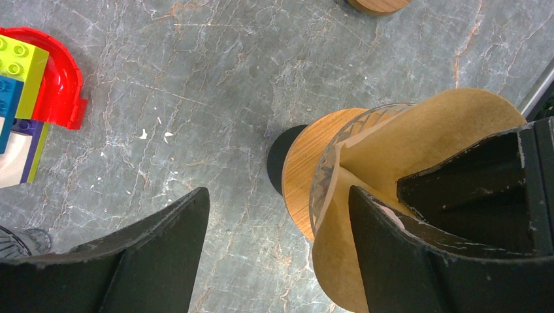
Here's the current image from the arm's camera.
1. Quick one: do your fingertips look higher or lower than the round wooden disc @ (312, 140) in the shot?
lower
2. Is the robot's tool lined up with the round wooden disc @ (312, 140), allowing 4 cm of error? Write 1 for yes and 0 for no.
1
